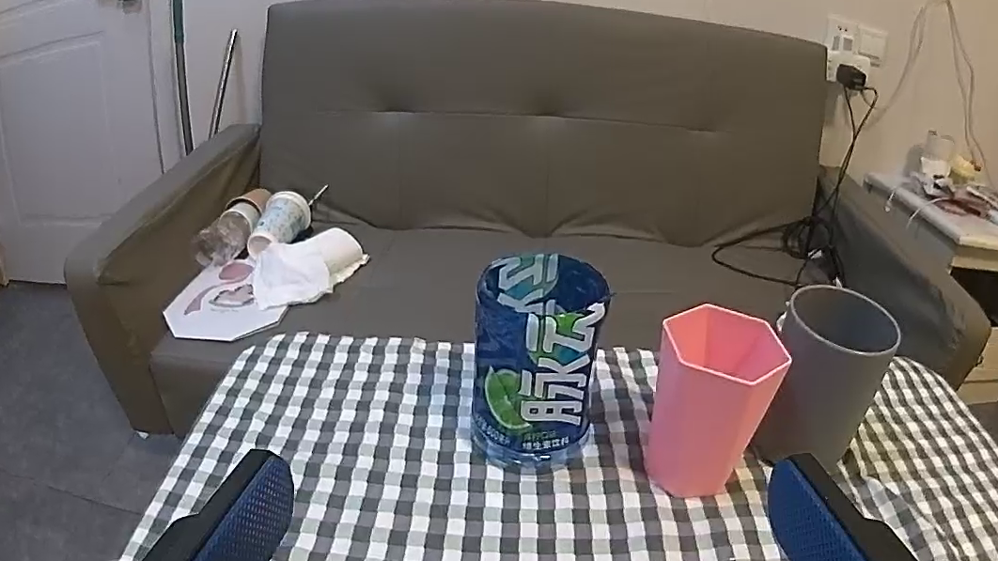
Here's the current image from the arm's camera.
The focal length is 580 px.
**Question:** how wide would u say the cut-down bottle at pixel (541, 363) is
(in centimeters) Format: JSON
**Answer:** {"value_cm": 6.1}

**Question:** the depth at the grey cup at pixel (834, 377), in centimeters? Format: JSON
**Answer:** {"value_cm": 27.8}

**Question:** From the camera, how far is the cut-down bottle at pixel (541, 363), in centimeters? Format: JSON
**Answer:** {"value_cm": 27.8}

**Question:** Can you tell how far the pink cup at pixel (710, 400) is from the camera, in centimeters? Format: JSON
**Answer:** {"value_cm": 26.5}

